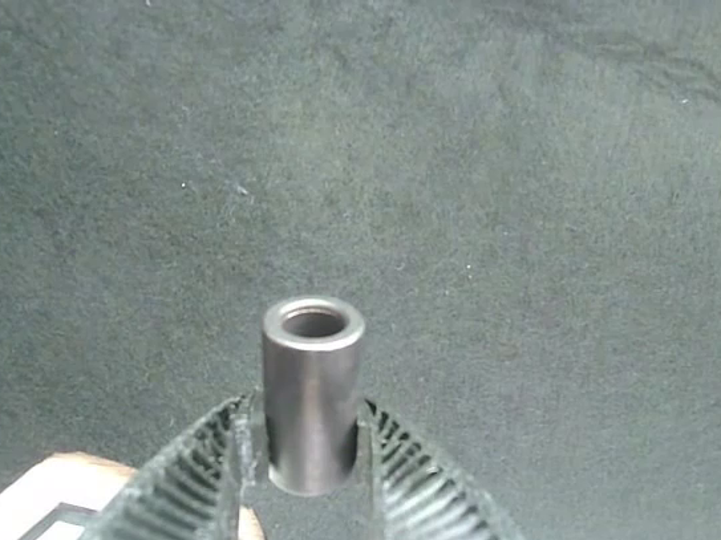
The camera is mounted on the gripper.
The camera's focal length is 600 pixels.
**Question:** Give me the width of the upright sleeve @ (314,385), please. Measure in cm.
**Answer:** About 1.9 cm.

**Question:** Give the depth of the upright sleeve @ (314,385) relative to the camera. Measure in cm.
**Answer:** 11.3 cm from the camera.

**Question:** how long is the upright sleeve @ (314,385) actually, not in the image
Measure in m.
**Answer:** I'd put the upright sleeve @ (314,385) at 0.041 m.

